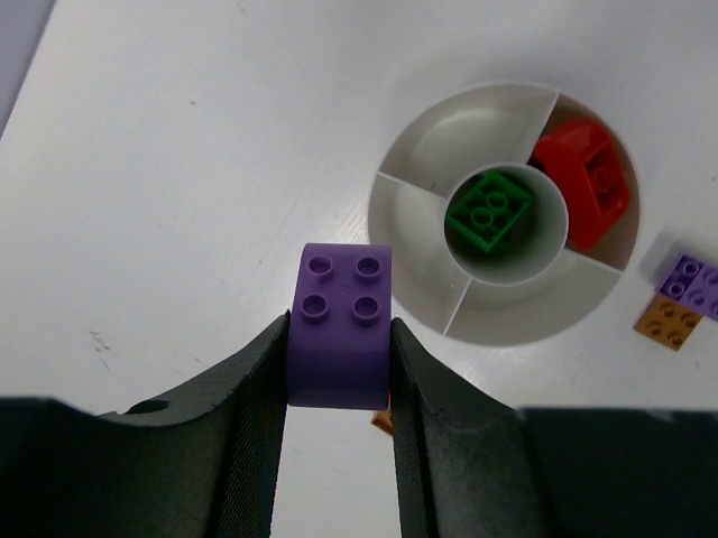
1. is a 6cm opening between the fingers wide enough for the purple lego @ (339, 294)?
Yes
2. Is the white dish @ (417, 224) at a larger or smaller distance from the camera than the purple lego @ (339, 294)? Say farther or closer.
farther
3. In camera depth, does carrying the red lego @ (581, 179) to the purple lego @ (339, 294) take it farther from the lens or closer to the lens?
closer
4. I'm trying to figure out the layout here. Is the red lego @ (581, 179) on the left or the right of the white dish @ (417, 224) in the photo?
right
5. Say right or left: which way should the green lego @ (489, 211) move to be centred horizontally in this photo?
left
